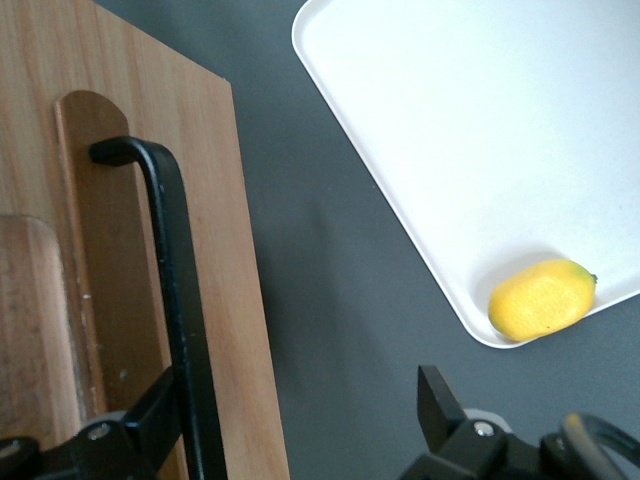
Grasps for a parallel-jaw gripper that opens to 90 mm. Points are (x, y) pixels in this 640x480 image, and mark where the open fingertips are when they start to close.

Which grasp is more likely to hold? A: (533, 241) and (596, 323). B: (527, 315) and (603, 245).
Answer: A

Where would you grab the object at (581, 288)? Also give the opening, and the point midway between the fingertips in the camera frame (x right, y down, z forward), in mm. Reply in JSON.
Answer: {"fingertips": [[514, 257], [561, 333]], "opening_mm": 71, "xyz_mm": [178, 45, 319]}

